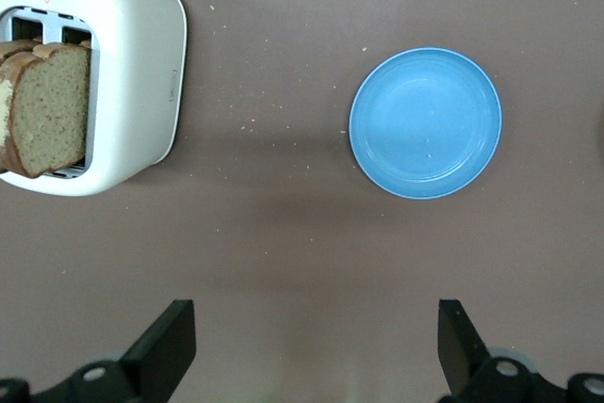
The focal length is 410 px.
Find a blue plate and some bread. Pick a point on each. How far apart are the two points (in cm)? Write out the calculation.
Blue plate: at (424, 128), depth ≈ 54.9 cm
Bread: at (44, 82), depth ≈ 32.9 cm
Offset in the image plane ≈ 34.9 cm
Depth offset = 54.9 - 32.9 = 22.0 cm
Total distance = √(offset in the image plane² + depth offset²) = √(34.9² + 22.0²) = 41.3 cm
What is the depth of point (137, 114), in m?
0.410
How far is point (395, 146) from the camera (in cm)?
55.3
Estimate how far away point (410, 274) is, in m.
0.608
